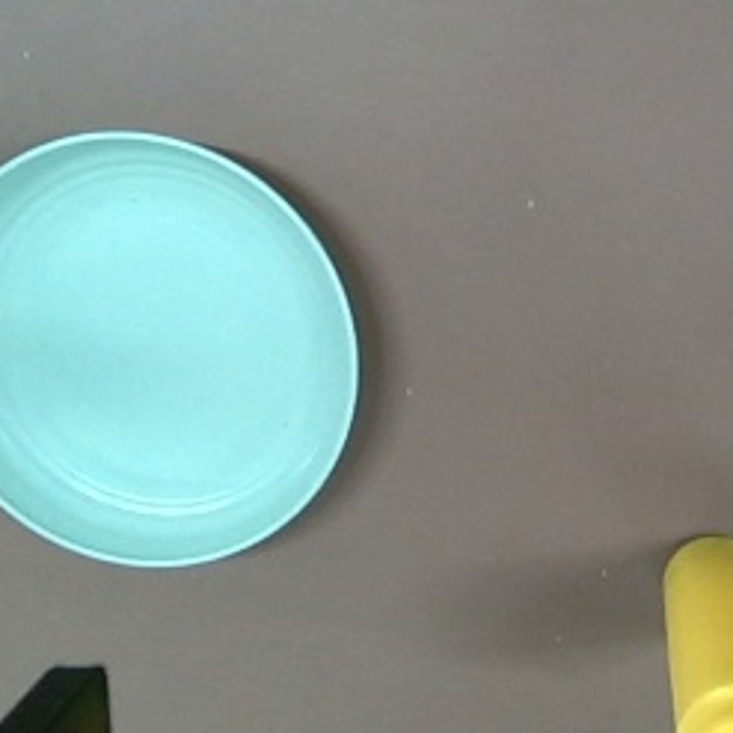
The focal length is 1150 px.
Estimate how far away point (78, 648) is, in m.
0.564
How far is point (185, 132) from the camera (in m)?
0.508
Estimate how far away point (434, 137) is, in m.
0.500
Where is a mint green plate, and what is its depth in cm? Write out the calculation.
Location: (140, 351)
Endpoints: (139, 135), (139, 565)
Size in the image = 565 - 135 = 430 px
Real size ≈ 19.6 cm
Distance = focal length * real size / size in the image = 1150 * 19.6 / 430 = 52.4 cm
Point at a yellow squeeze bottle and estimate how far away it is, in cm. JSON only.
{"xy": [725, 633], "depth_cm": 41.3}
